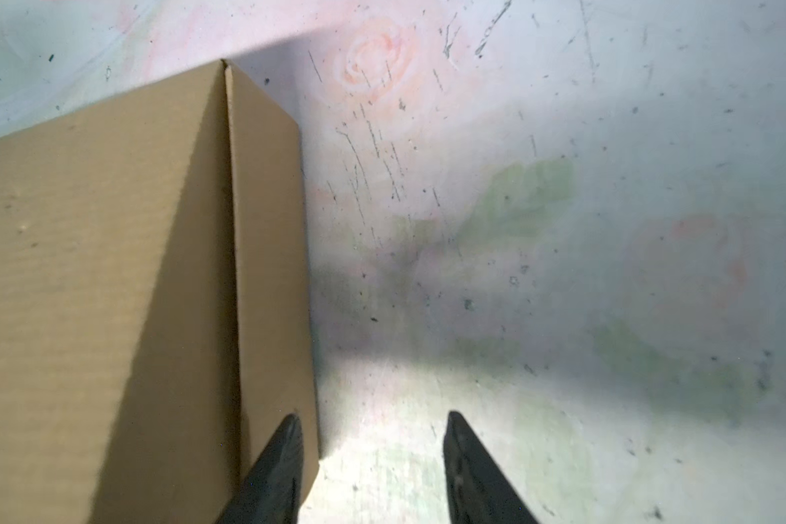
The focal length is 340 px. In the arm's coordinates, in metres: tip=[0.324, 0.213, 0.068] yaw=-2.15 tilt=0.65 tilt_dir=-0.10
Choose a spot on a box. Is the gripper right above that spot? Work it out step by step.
Box: pixel (25, 277)
Where the gripper would land: (407, 375)
Gap right in the image ~ -0.108 m
Gap up in the image ~ 0.041 m
Image right, in the arm's axes = (cos(yaw), sin(yaw)) = (cos(-2.15), sin(-2.15)) = (-0.547, -0.837)
Image up, in the arm's axes = (-sin(yaw), cos(yaw)) = (0.837, -0.547)
Move = gap right * image right + gap up * image up = -0.108 * (-0.547, -0.837) + 0.041 * (0.837, -0.547) = (0.093, 0.068) m
Target = tip + move = (0.324, 0.213) + (0.093, 0.068) = (0.417, 0.281) m
Length of the move = sqrt(0.093**2 + 0.068**2) = 0.115 m
Lined up (within 0.02 m)? 0.115 >= 0.02, so no
